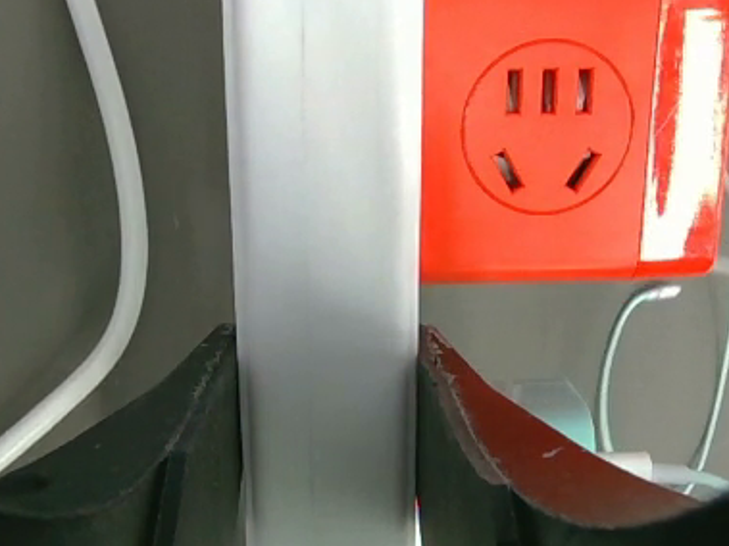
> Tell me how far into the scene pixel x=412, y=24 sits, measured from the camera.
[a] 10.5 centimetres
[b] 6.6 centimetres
[a]
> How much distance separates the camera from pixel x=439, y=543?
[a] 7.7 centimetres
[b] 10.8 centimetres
[b]
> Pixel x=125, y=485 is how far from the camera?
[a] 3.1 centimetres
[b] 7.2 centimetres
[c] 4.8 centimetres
[b]
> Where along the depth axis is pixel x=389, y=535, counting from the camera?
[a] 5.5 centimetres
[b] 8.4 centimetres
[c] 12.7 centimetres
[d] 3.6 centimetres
[c]
